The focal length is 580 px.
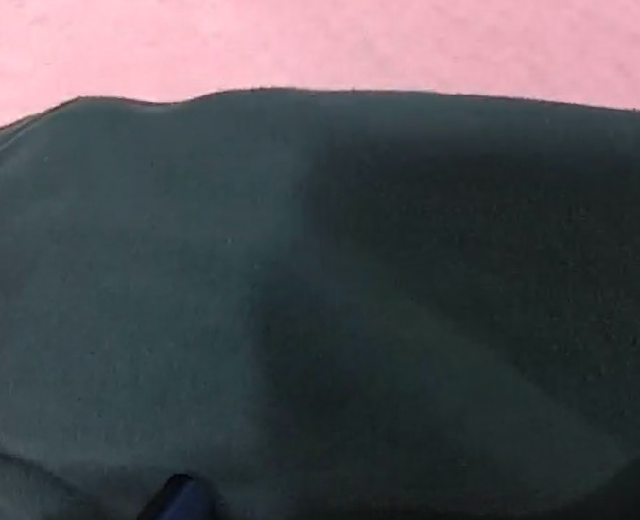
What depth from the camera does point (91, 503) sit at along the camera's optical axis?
10.6 cm

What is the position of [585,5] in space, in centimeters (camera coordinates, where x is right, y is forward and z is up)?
(8.0, 15.9, 8.4)

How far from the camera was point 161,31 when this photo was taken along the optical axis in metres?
0.177

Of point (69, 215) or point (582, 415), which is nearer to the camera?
point (582, 415)

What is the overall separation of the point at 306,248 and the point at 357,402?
31 mm

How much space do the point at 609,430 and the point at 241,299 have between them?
7.5cm

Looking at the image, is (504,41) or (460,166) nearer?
(460,166)

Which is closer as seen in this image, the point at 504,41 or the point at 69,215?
the point at 69,215

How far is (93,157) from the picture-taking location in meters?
0.127

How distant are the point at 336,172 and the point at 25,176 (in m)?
0.075

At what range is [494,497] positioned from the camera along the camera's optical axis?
3.72 inches

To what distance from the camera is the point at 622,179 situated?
0.112 meters

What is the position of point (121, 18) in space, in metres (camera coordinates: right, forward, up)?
(-0.072, 0.184, 0.084)

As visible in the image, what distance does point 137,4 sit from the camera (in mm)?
186

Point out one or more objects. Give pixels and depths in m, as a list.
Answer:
- pants [486, 302]: 0.107 m

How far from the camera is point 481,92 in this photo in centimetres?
14.9

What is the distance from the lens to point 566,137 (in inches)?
4.63

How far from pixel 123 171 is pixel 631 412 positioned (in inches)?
4.61
